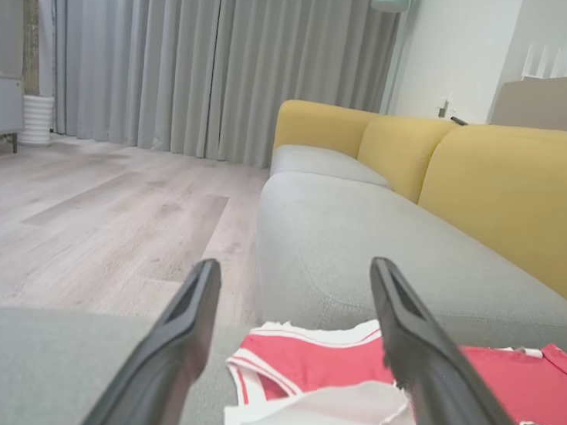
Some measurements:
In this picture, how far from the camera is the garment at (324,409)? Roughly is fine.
0.2 metres.
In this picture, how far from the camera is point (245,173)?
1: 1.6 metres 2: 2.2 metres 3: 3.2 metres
3
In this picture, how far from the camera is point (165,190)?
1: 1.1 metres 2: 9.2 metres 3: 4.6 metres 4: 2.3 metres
4
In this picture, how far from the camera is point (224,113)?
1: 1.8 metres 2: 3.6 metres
2
